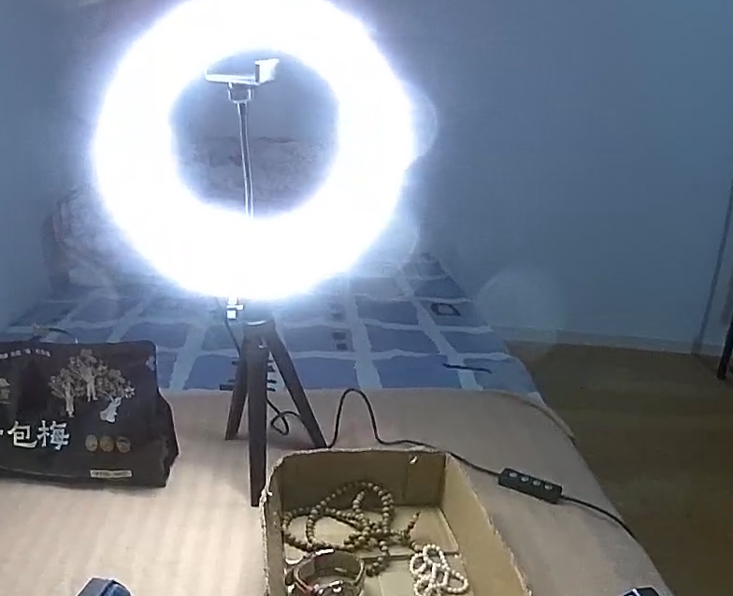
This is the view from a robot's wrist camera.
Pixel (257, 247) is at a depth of 52.8 cm.
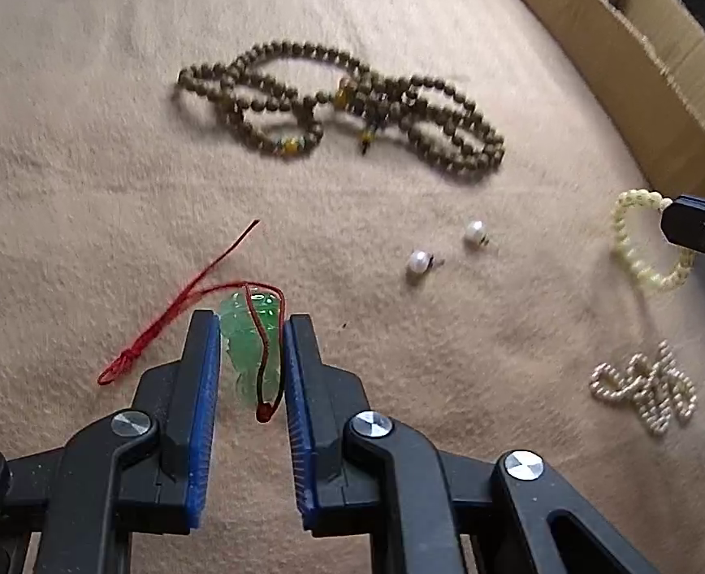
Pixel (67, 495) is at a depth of 6.1 cm.
